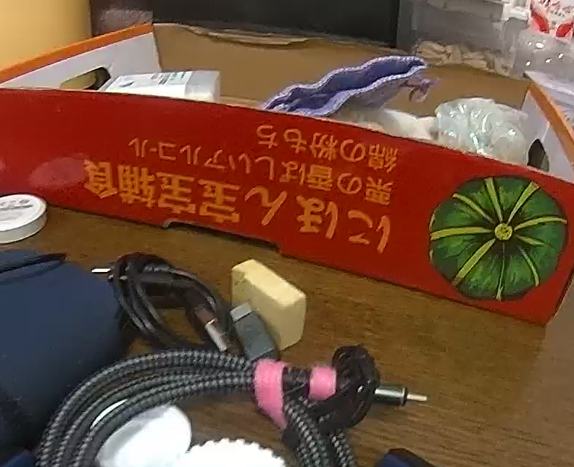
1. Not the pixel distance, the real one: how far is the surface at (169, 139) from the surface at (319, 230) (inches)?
3.1 in
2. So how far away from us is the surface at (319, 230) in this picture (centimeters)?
23.7 cm
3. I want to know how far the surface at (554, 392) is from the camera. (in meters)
0.190 m
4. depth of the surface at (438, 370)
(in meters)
0.194 m
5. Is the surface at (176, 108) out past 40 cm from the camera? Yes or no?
no
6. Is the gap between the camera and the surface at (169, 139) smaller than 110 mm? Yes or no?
no
